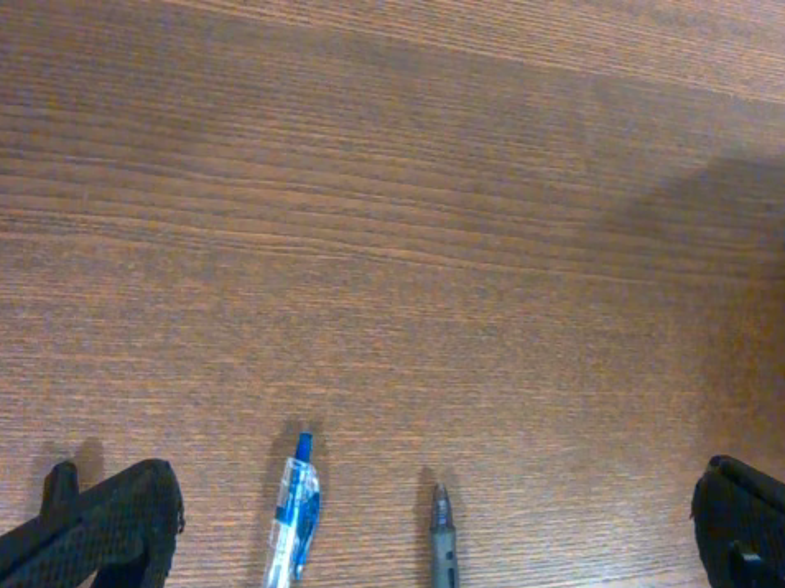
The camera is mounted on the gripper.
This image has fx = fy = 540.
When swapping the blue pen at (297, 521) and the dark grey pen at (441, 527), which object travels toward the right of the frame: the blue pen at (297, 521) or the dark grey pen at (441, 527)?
the blue pen
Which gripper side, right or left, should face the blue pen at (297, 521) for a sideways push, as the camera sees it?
left
